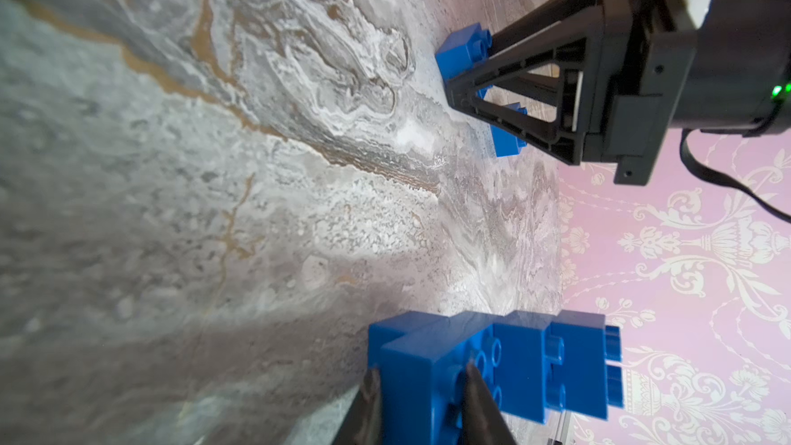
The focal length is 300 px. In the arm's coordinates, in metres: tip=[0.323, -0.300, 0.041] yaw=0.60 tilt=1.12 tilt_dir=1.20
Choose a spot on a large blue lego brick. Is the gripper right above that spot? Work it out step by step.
Large blue lego brick: at (424, 358)
Where the gripper would land: (354, 360)
Offset right in the image ≈ -0.010 m (measured in the arm's xy plane; from this camera angle, the point appears right of the landing spot)
Offset up in the image ≈ 0.010 m
Image right, in the arm's axes = (cos(yaw), sin(yaw)) = (cos(0.60), sin(0.60)) = (0.825, 0.565)
Image up, in the arm's axes = (-sin(yaw), cos(yaw)) = (-0.565, 0.825)
Move = offset right × image right + offset up × image up = -0.010 × (0.825, 0.565) + 0.010 × (-0.565, 0.825) = (-0.014, 0.003) m
New position = tip + move = (0.323, -0.300) + (-0.014, 0.003) = (0.309, -0.297) m
Length of the move = √((-0.014)² + 0.003²) = 0.014 m
Lined up (within 0.02 m)? 0.014 < 0.02, so yes
